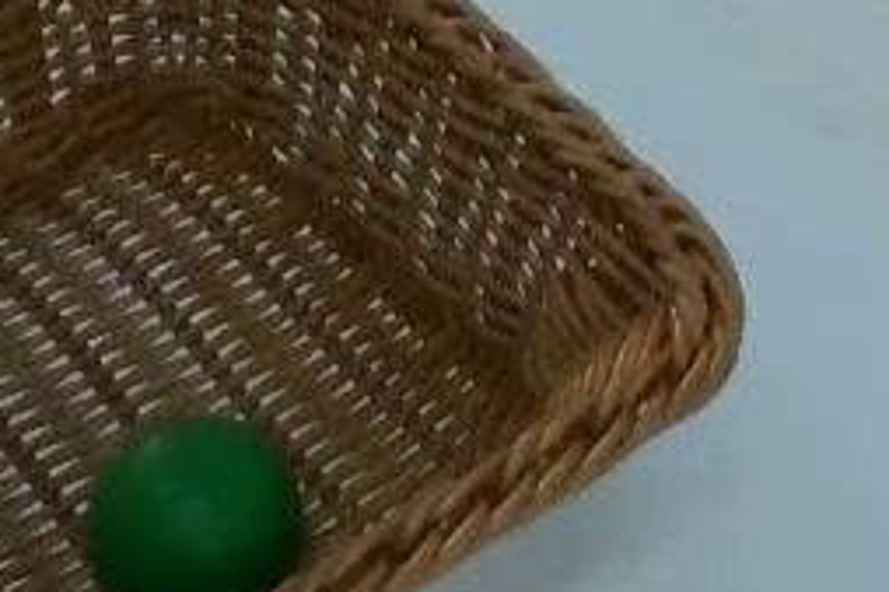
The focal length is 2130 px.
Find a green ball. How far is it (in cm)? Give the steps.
Position in the image: (194, 509)
Edges: (97, 577), (286, 464)
Size in the image = √((286 − 97)² + (577 − 464)²) = 220 px
Actual size ≈ 5.4 cm
Distance = focal length × actual size ÷ size in the image = 2130 × 5.4 ÷ 220 = 52.3 cm
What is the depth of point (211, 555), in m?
0.500
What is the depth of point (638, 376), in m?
0.461
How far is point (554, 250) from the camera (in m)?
0.528
